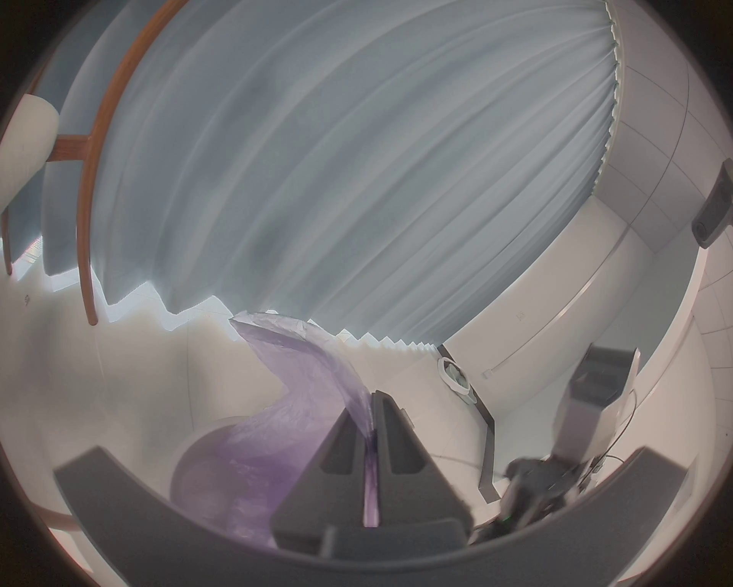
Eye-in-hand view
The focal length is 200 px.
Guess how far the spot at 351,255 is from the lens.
58.0 centimetres
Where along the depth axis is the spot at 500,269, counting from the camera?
122.8 centimetres
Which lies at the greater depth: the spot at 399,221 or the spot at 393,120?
The spot at 399,221
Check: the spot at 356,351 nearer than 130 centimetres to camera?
Yes
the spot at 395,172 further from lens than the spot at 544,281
No
